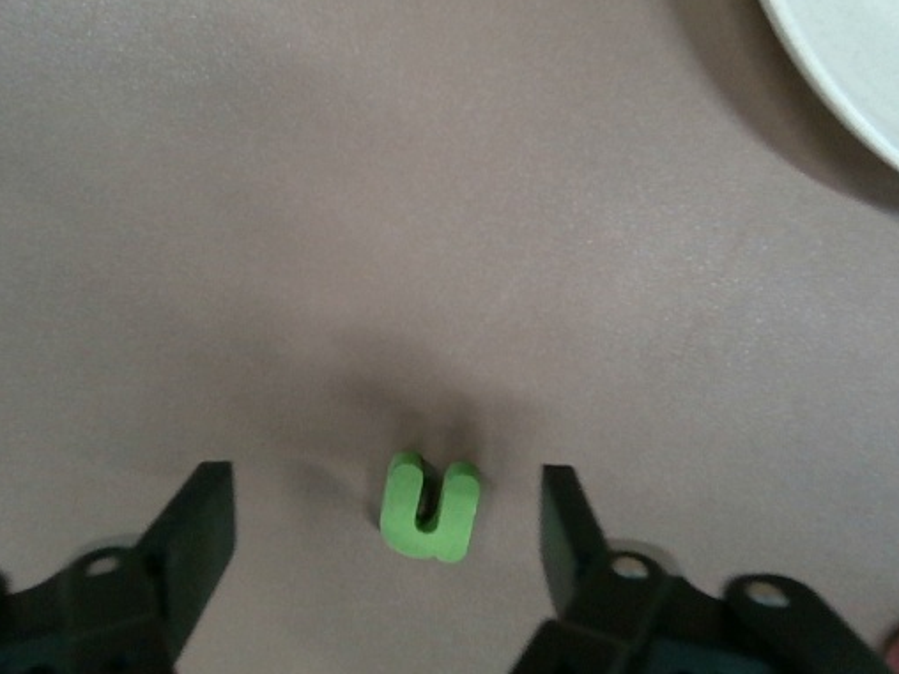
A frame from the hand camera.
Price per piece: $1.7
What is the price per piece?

The price per piece is $1.7.

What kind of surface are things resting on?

They are on a plain, greyish-brown surface.

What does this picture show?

A small green letter, shaped like a lowercase u, sits between two black gripper fingers, with the edge of a pale round object in the top right corner.

How far is the small green letter at (432,505) laterally from where the fingertips are, in metres? Roughly is fine. Answer in JSON. Count right as positive.

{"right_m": 0.01}

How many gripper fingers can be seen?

Two

